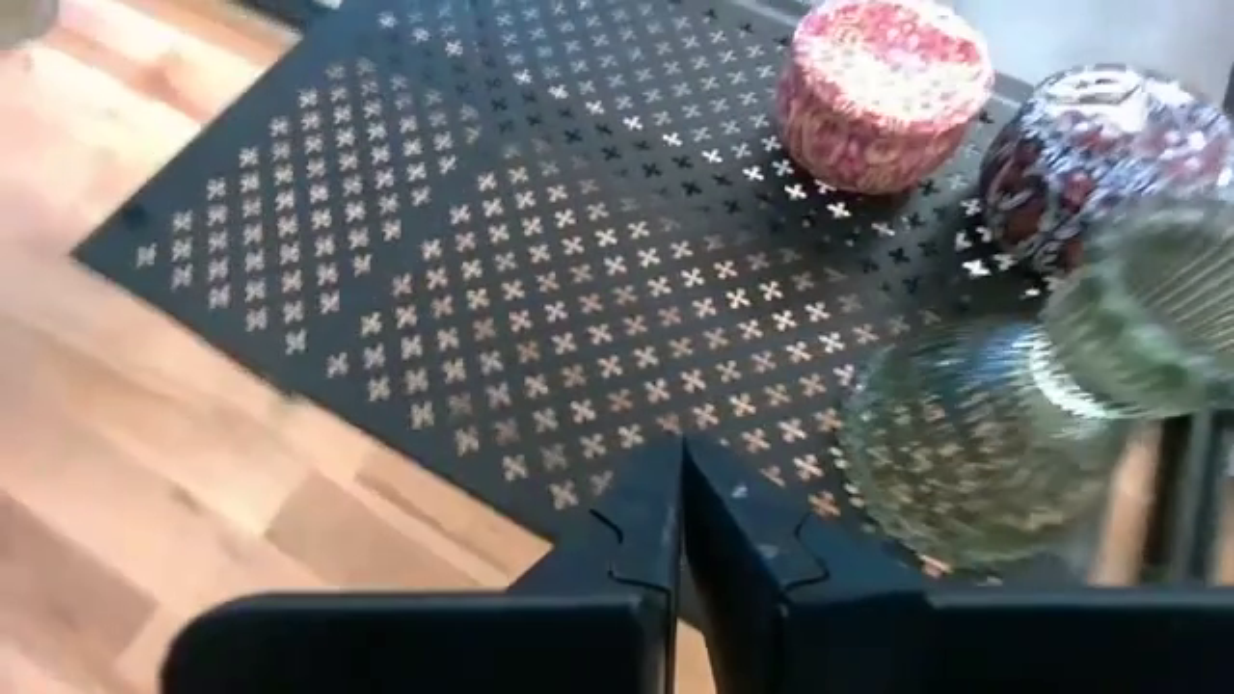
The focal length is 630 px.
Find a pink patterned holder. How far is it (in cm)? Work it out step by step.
Position in the image: (889, 74)
Edges: (777, 97), (988, 97)
Span in the image = 988 - 777 = 211 px
Actual span: about 6.1 cm
Depth = focal length * actual span / span in the image = 630 * 6.1 / 211 = 18.2 cm
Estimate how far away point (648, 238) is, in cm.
20.9
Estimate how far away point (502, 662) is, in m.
0.035
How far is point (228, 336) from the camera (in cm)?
19.5
